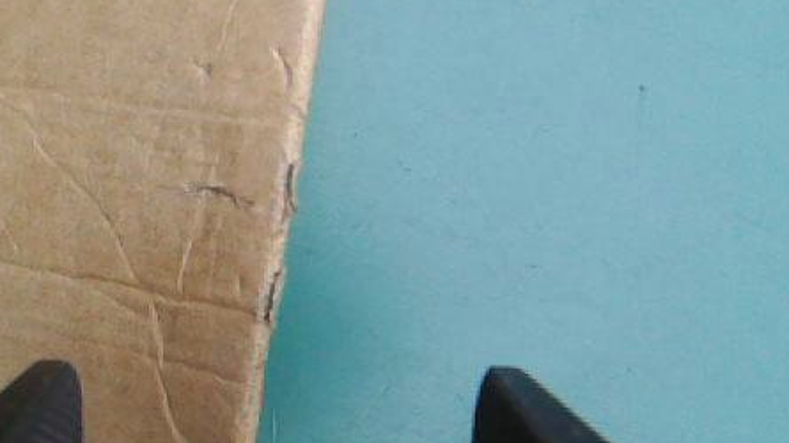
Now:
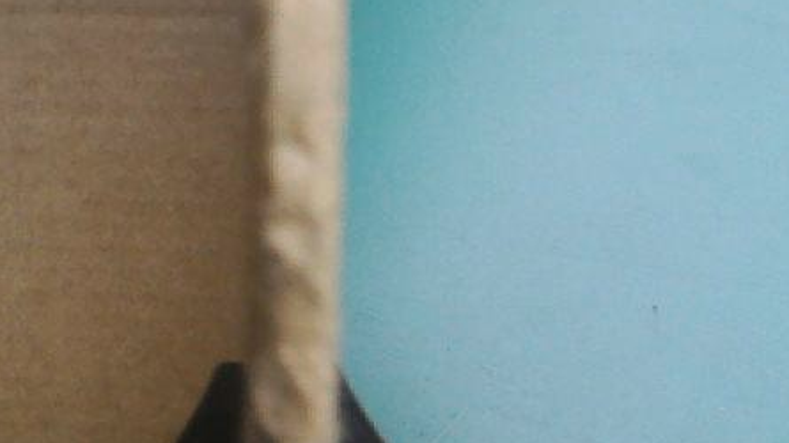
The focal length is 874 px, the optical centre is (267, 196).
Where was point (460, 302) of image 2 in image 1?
[347, 72]
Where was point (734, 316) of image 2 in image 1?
[720, 106]
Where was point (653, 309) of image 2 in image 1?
[613, 92]
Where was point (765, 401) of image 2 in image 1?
[737, 223]
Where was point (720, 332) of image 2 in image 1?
[697, 128]
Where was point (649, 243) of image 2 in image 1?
out of view
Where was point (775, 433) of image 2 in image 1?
[743, 265]
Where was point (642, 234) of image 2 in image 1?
out of view
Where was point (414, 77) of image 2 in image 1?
out of view
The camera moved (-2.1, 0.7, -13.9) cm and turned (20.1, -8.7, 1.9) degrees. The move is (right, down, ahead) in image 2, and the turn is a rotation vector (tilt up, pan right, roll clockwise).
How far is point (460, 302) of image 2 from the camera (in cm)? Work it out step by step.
Match in image 1: (347, 72)
Lens distortion: small
Without the rotation = (347, 72) rotated by (-20.1, 8.7, -1.9) degrees = (488, 379)
Shift in y = 379 − 302 = 77 px
Pixels from centre = 379 − 196 = 183 px
Depth = (focal length × move down − pixels from centre × move ahead) / shift = (874 × 0.7 − 183 × (-13.9)) / 77 = (611.8 − (-2543.7)) / 77 = 3155.5 / 77 = 41.0 cm
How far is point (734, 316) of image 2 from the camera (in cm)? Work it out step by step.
Match in image 1: (720, 106)
Lens distortion: small
Without the rotation = (720, 106) rotated by (-20.1, 8.7, -1.9) degrees = (921, 405)
Shift in x = 921 − 734 = 187 px
Pixels from centre = 921 − 267 = 654 px
Depth = (focal length × move right − pixels from centre × move ahead) / shift = (874 × (-2.1) − 654 × (-13.9)) / 187 = (-1835.4 − (-9090.6)) / 187 = 7255.2 / 187 = 38.8 cm
